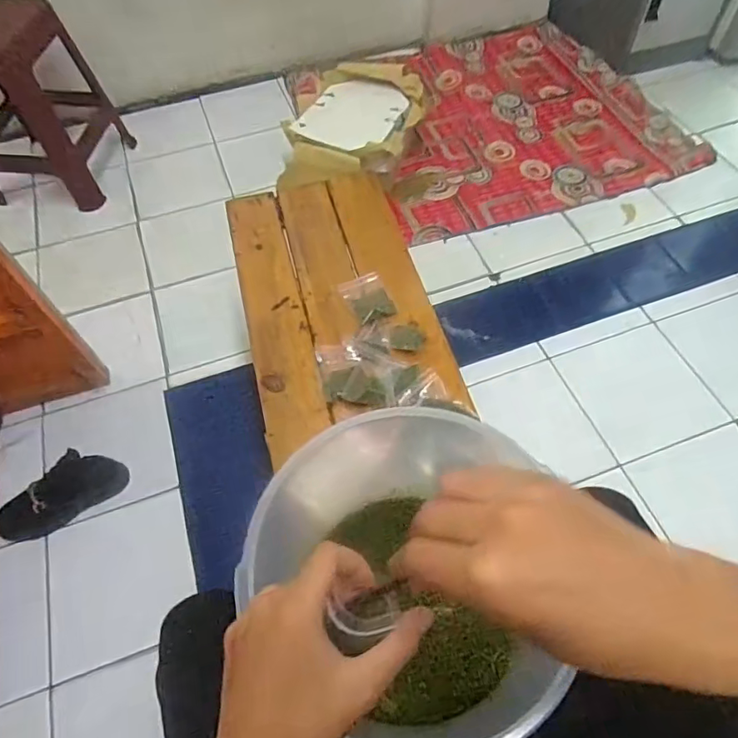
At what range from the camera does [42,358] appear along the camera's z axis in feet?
4.01

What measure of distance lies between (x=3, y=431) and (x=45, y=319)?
1.016ft

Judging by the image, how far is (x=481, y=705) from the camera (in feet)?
1.72

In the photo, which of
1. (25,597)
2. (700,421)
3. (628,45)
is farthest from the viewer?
(628,45)

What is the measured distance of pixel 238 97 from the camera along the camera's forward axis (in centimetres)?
203.2

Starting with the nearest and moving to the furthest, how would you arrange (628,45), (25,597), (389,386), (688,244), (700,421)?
(389,386) < (25,597) < (700,421) < (688,244) < (628,45)

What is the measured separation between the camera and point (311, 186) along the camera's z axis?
103.8cm

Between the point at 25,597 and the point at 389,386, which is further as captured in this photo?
the point at 25,597

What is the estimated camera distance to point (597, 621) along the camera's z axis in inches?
9.03

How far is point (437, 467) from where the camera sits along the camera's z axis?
663 mm

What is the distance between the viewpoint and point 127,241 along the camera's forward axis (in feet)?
5.85

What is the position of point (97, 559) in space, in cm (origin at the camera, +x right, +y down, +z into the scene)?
(-59.2, 41.4, 116.1)

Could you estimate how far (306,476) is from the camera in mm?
661

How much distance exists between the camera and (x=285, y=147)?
1.83 metres

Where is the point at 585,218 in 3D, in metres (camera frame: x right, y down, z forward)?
(0.663, -0.459, 1.631)

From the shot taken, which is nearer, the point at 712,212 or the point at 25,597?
the point at 25,597

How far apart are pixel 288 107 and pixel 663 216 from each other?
4.440 ft

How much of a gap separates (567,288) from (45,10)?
5.453 feet

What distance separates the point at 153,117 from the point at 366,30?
935 millimetres

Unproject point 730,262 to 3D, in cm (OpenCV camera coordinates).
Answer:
(113.2, -33.3, 167.3)

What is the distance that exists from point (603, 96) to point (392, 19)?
88.2cm

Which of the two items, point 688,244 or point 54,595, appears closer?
point 54,595
